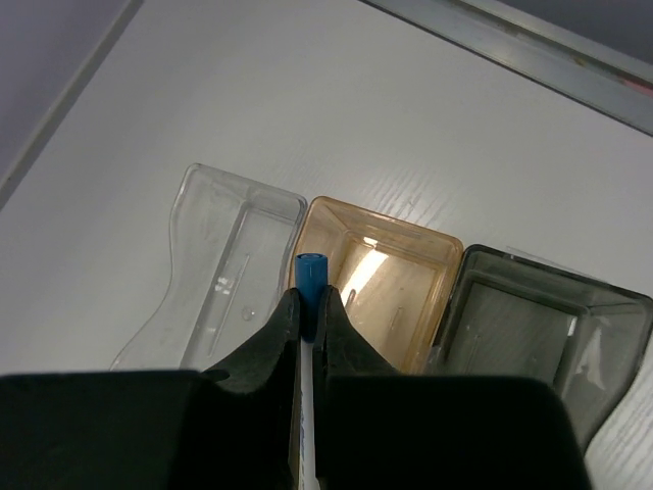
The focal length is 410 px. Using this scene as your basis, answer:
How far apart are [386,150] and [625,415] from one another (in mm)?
206

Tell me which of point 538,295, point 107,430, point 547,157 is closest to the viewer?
point 107,430

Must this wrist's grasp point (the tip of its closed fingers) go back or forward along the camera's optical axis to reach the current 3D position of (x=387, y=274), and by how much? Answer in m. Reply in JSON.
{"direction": "forward", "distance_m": 0.106}

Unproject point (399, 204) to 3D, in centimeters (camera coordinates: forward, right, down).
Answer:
(26.7, 4.7, -2.9)

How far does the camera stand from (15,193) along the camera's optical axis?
0.37m

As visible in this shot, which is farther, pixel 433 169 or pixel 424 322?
pixel 433 169

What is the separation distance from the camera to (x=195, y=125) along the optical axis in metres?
0.33

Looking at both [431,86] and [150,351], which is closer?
[431,86]

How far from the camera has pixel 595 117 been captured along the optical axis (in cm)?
24.4

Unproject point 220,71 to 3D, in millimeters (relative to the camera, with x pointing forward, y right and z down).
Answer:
(329, -88, -144)

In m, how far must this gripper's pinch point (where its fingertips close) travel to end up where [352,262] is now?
0.12

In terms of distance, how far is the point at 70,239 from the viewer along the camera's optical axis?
1.115 ft

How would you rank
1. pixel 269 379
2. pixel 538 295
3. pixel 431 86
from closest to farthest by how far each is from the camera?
1. pixel 269 379
2. pixel 538 295
3. pixel 431 86

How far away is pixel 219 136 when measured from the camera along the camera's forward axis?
31.7 centimetres

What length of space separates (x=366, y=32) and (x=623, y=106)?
0.18 metres

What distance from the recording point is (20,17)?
0.33m

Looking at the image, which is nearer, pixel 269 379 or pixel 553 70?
pixel 269 379

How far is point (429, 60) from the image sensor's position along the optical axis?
0.28m

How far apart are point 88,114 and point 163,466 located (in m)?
0.41

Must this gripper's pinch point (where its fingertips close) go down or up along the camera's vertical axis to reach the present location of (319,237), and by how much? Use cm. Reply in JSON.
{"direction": "up", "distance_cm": 2.6}

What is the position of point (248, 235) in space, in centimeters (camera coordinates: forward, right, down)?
(29.3, -5.8, -0.9)

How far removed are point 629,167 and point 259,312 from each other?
246mm

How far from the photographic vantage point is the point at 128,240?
1.059ft

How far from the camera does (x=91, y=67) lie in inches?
15.03

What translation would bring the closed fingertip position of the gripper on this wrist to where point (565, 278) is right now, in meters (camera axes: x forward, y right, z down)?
(0.026, 0.109, -0.006)

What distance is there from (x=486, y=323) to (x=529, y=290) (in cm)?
3.2

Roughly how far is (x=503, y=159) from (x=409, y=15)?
13.5 cm
